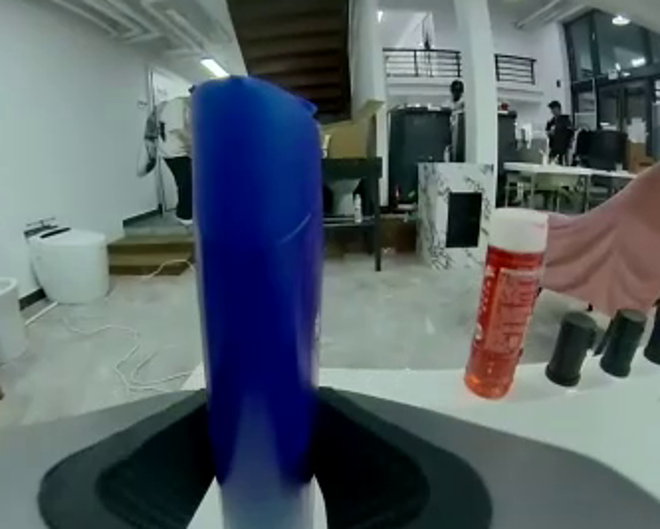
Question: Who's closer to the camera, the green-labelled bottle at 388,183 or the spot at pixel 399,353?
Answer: Not in this picture.

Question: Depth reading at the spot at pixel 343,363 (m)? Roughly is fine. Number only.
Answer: 1.3

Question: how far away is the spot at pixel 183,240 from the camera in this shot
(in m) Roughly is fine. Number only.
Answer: 2.6

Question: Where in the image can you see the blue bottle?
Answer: 254,333

